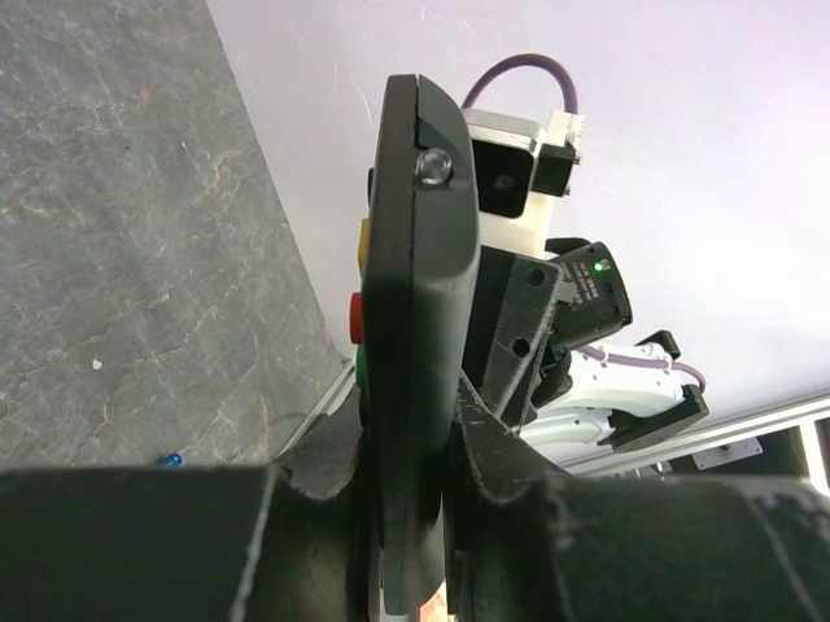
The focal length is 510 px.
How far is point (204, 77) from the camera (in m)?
0.626
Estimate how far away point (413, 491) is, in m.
0.083
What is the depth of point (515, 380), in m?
0.207
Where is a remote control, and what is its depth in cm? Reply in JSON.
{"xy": [415, 233], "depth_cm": 6.1}
